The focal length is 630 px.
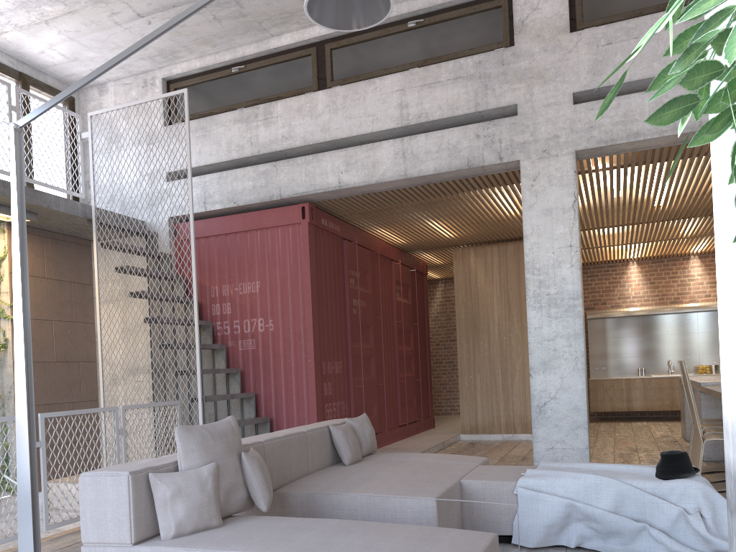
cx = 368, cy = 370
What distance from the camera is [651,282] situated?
513 inches

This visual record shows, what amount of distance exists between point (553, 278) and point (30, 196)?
5335mm

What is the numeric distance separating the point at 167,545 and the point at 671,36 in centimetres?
283

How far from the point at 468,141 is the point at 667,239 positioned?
608 centimetres

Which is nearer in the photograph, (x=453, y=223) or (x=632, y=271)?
(x=453, y=223)

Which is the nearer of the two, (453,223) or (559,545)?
(559,545)

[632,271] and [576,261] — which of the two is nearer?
[576,261]

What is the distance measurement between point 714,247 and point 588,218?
3.74m

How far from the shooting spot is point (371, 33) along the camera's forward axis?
690 centimetres

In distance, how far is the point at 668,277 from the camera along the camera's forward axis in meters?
12.9

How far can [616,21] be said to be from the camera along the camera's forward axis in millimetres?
6000

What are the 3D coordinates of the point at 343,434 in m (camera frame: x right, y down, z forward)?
(-0.20, 0.52, 5.12)

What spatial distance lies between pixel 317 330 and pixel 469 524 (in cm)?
362

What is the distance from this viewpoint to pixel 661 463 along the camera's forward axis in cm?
403

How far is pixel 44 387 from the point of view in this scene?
745 centimetres

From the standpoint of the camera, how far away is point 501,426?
33.7 ft

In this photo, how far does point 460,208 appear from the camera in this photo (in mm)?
8201

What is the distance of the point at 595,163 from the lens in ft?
21.3

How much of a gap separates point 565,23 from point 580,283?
252 centimetres

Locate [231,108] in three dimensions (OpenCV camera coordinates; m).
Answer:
(-1.64, -3.16, 7.58)

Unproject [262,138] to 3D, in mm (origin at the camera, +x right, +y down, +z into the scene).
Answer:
(-1228, -2712, 7350)

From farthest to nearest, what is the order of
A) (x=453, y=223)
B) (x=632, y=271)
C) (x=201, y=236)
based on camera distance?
(x=632, y=271), (x=453, y=223), (x=201, y=236)

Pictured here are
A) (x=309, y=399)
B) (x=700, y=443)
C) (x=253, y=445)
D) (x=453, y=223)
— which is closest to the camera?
(x=253, y=445)
